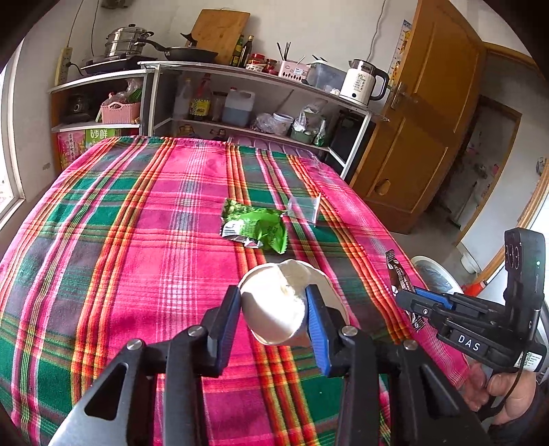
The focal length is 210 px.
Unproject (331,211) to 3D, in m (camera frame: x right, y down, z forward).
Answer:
(0.099, -0.040, 0.333)

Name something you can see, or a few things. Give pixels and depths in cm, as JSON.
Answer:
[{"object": "crumpled white paper cup", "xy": [275, 305], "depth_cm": 10.3}, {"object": "green snack wrapper", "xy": [256, 228], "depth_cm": 21.5}, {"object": "plaid tablecloth", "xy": [137, 240], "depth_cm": 18.5}]

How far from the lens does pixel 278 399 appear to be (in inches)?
4.52

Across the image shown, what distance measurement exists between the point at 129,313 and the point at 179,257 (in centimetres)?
7.4

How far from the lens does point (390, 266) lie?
7.53 inches

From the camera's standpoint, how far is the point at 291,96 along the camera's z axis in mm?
1118

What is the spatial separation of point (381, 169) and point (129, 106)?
1.378m

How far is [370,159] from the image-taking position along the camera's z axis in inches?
41.45

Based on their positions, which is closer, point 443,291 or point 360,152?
point 443,291

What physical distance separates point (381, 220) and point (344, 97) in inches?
35.89

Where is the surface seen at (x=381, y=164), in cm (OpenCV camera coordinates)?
(65.0, -42.5, 107.6)

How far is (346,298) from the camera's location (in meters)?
0.203

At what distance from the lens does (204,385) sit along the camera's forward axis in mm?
111

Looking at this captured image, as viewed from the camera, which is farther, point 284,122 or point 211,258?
point 284,122

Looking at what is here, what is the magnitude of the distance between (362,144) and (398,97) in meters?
0.377

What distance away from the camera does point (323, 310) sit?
3.43 inches

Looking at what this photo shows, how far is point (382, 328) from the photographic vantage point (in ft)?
0.592

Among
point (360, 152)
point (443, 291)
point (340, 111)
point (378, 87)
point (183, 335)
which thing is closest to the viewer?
point (183, 335)
